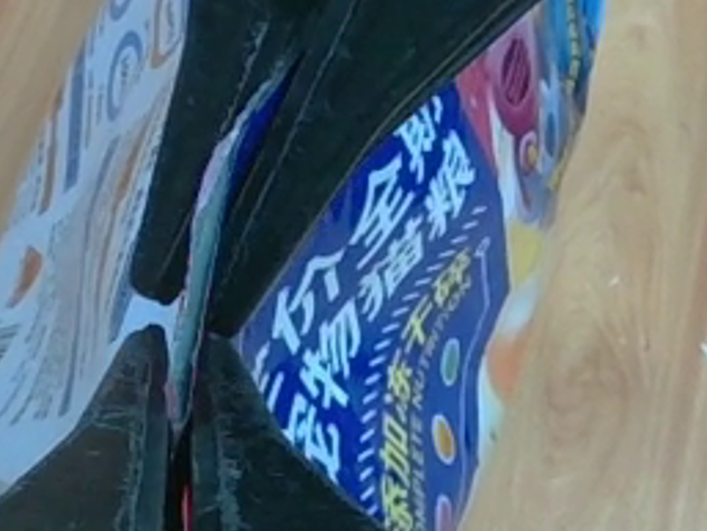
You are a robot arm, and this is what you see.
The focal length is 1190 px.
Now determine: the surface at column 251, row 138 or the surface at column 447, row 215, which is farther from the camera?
It would be the surface at column 447, row 215.
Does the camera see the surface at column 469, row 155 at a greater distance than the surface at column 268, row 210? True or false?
true
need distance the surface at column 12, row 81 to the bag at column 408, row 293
12.0 in or so.
